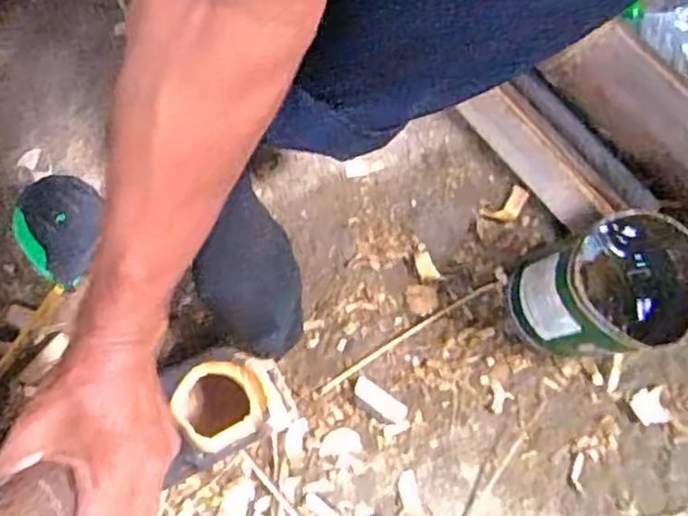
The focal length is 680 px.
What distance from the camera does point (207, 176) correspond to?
1.179 ft

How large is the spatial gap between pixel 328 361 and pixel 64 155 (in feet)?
0.962

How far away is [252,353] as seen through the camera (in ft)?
1.659

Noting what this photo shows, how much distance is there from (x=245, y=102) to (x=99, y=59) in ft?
1.074

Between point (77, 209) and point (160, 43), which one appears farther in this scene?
point (77, 209)

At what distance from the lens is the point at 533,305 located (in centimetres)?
58.4

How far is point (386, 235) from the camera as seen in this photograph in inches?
24.53

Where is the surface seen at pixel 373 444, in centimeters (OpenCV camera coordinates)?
(2.2, 15.4, 57.8)

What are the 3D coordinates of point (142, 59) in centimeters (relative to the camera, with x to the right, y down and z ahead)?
(-9.9, -9.8, 32.4)

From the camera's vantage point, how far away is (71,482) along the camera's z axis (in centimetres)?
36.2

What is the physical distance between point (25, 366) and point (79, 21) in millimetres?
310

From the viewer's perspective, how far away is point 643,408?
2.067ft

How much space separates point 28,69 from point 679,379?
2.082 ft

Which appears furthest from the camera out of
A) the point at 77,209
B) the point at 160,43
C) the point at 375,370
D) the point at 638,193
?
the point at 638,193

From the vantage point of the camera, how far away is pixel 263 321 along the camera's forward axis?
0.515 metres

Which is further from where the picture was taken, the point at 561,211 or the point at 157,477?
the point at 561,211

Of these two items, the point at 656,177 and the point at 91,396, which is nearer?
the point at 91,396

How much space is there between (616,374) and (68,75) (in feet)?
1.795

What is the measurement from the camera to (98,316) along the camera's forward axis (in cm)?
38.4

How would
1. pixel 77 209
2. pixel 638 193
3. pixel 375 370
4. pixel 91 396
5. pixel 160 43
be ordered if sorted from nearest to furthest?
pixel 160 43, pixel 91 396, pixel 77 209, pixel 375 370, pixel 638 193

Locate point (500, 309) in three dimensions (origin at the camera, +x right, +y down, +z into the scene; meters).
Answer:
(0.134, 0.045, 0.628)

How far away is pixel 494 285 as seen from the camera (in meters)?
0.630

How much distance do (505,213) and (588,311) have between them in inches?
5.77
